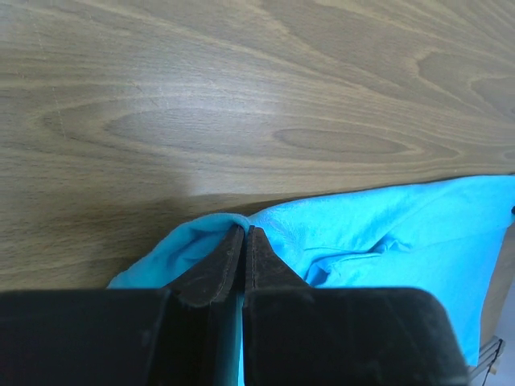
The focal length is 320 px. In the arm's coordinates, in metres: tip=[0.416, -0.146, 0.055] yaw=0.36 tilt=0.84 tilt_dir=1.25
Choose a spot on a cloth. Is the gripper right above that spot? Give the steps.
Cloth: at (431, 236)
Going straight down, the gripper lands at: (208, 210)
Gap right in the image ≈ 0.273 m
Gap up in the image ≈ -0.084 m
Image right, in the arm's axes = (cos(yaw), sin(yaw)) = (cos(0.36), sin(0.36)) = (0.936, 0.352)
Image up, in the arm's axes = (-sin(yaw), cos(yaw)) = (-0.352, 0.936)
Move = gap right * image right + gap up * image up = 0.273 * (0.936, 0.352) + (-0.084) * (-0.352, 0.936) = (0.285, 0.017) m
New position = tip + move = (0.416, -0.146) + (0.285, 0.017) = (0.701, -0.129) m
Distance to move = sqrt(0.285^2 + 0.017^2) = 0.286 m
Lined up (within 0.02 m)? 0.286 >= 0.02, so no
